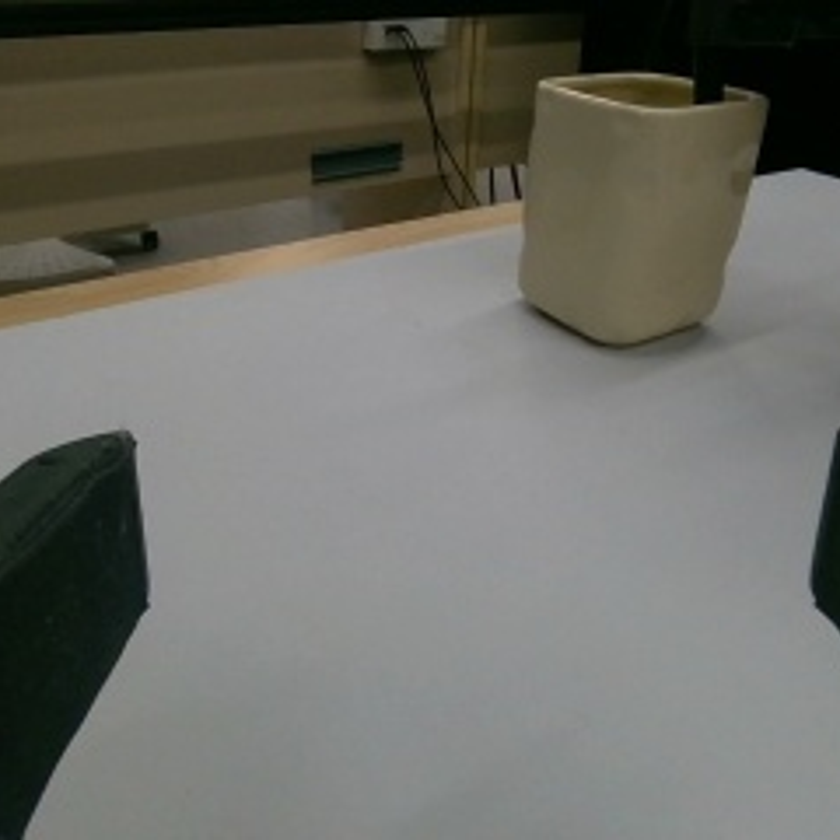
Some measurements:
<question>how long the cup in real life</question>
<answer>Tip to tip, the cup measures about 135 mm.</answer>
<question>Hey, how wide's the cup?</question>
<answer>A grasp on the cup requires a jaw opening of about 95 mm.</answer>
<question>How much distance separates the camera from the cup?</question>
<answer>From the viewpoint of this photo, the cup is 303 mm away.</answer>
